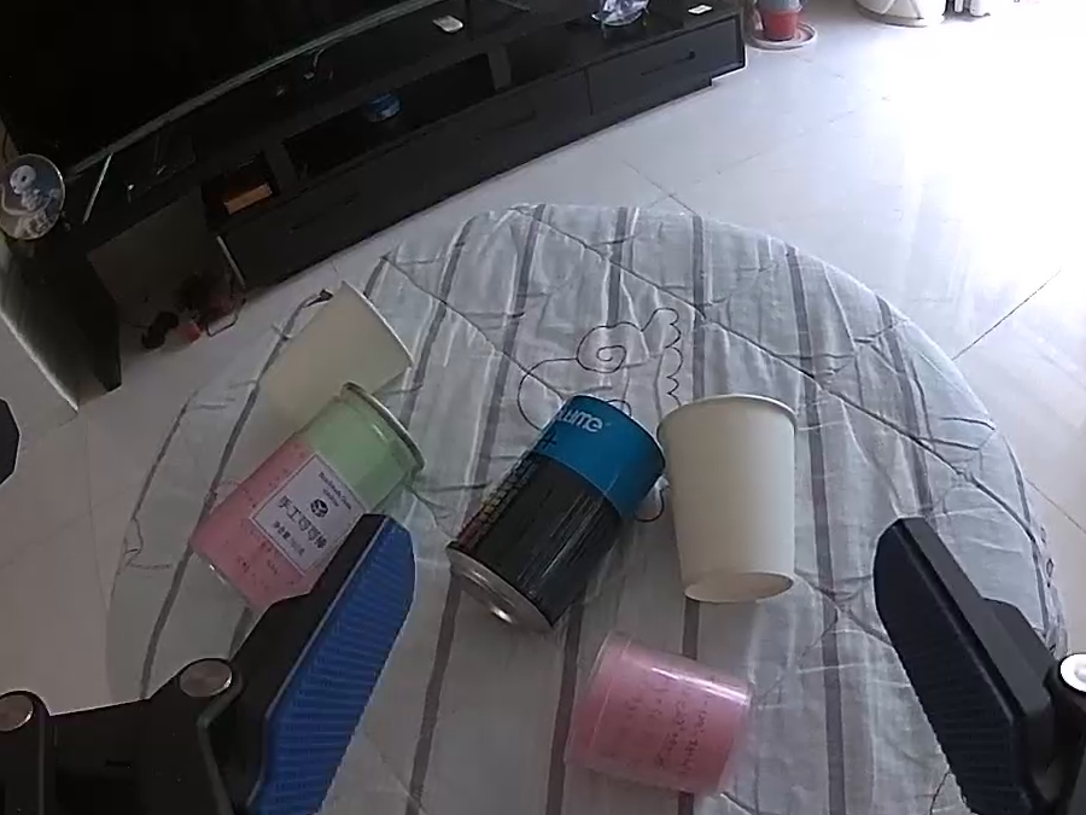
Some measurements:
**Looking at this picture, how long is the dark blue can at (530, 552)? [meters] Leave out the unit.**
0.117

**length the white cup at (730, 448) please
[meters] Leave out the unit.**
0.101

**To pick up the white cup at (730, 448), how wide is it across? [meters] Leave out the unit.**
0.060

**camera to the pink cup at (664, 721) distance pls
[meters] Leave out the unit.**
0.272

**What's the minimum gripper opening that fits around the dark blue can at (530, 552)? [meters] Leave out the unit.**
0.061

